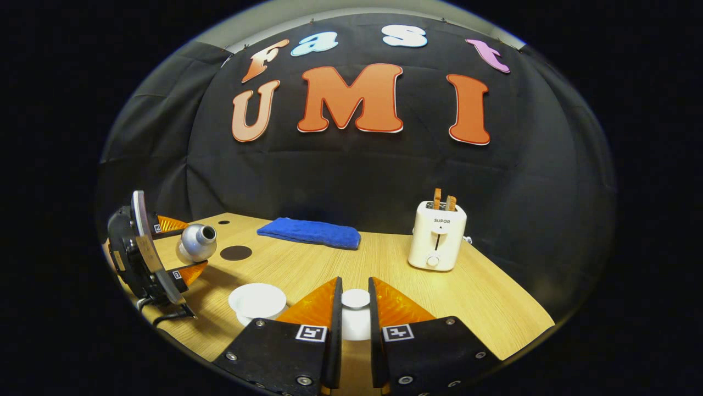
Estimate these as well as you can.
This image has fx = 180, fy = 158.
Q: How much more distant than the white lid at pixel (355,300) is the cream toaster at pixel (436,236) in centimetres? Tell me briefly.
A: 24.3 centimeters, approximately.
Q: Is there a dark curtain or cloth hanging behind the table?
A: Yes, there is.
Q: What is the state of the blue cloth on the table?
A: Folded
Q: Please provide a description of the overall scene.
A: A wide-angle view shows a light wooden table holding a small kitchen appliance, a blue cloth and several pale containers, with black and orange gripper fingers in the foreground. Another gripper on the left holds a silvery object. Colourful letters are displayed on a black backdrop behind the table.
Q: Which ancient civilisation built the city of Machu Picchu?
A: The Inca civilisation
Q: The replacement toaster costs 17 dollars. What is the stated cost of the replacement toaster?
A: 17 dollars
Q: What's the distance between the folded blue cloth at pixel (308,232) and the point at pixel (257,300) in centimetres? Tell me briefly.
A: About 42.6 centimeters.
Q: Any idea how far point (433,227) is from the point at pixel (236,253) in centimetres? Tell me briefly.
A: Approximately 54.5 centimeters.
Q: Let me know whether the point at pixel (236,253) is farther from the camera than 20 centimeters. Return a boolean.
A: true
